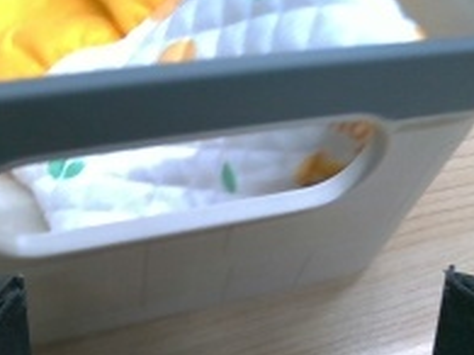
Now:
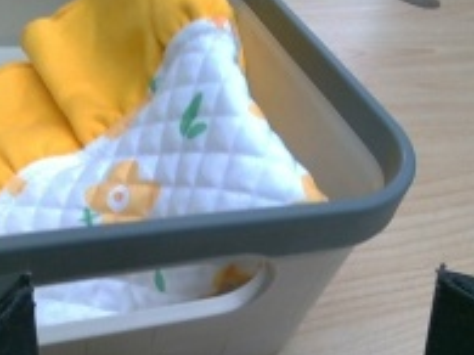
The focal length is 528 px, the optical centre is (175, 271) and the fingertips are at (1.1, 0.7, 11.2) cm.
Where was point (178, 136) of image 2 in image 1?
out of view
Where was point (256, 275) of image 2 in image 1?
[357, 157]
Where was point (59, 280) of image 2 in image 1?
[105, 148]
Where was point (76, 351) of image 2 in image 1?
[134, 259]
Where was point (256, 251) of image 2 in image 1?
[367, 110]
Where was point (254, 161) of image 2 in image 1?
[350, 11]
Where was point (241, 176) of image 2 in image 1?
[335, 30]
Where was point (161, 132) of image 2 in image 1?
out of view
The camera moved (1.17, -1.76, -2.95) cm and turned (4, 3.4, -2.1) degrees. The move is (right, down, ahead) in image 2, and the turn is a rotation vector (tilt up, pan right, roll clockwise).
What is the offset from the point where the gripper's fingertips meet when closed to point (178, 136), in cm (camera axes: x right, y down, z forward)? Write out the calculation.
Same point in image 1: out of view, so can't triangulate
Depth ≈ 17.5 cm
Right of the camera = (x − centre x) × depth ÷ focal length = (178 − 175) × 17.5 ÷ 528 = 0.1 cm
Down from the camera = (y − centre y) × depth ÷ focal length = (136 − 271) × 17.5 ÷ 528 = -4.5 cm
From the fingertips = (right, down, depth) − fingertips = (0.1, -4.5, 17.5) − (1.1, 0.7, 11.2) = (-1.0, -5.2, 6.3) cm
Would closing now pinch that exact spot? no
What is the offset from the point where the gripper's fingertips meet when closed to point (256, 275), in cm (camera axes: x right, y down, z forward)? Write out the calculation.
Same point in image 1: (357, 157)
Lens distortion: small
Corrected for the turn = (357, 157) rotated by (-4, -3.4, 2.1) degrees = (324, 203)
Parallax in y = 203 − 275 = -72 px
Pixels from centre = 203 − 271 = -68 px
Depth = (focal length × move down − pixels from centre × move ahead) ÷ parallax = (528 × (-1.76) − (-68) × (-2.95)) ÷ (-72) = (-929.28 − 200.6) ÷ (-72) = -1129.88 ÷ (-72) = 15.7 cm
Right of the camera = (x − centre x) × depth ÷ focal length = (256 − 175) × 15.7 ÷ 528 = 2.4 cm
Down from the camera = (y − centre y) × depth ÷ focal length = (275 − 271) × 15.7 ÷ 528 = 0.1 cm
From the fingertips = (right, down, depth) − fingertips = (2.4, 0.1, 15.7) − (1.1, 0.7, 11.2) = (1.3, -0.6, 4.5) cm
Would closing now pinch that exact spot? no
